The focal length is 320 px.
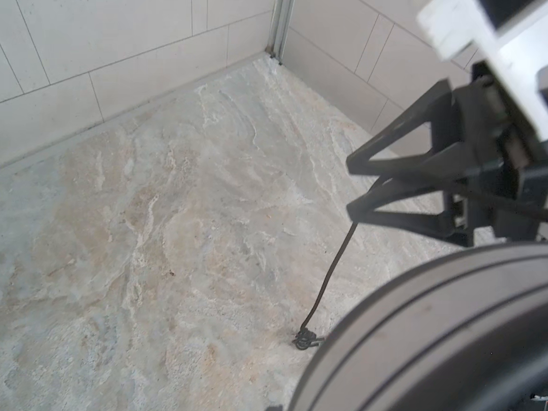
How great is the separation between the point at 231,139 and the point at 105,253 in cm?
29.5

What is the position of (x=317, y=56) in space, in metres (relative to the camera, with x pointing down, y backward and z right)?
(-0.333, -0.809, 0.106)

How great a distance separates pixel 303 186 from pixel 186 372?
1.147 ft

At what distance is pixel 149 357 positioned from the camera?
1.239 feet

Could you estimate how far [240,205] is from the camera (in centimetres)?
53.7

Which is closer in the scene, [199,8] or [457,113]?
[457,113]

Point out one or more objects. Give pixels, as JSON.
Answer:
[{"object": "black cable", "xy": [329, 276]}]

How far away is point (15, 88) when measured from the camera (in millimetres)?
475

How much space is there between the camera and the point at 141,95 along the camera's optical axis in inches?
25.34

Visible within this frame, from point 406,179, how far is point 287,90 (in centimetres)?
61.3

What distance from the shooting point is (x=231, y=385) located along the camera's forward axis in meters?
0.38

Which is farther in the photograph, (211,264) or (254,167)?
(254,167)

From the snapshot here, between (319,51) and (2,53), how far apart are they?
0.60m

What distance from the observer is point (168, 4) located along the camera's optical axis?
23.02 inches

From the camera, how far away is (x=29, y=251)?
1.394ft

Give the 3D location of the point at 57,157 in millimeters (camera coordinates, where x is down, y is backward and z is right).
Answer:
(-67, -519, -338)

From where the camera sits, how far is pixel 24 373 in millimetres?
344

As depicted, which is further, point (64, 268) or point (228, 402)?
point (64, 268)
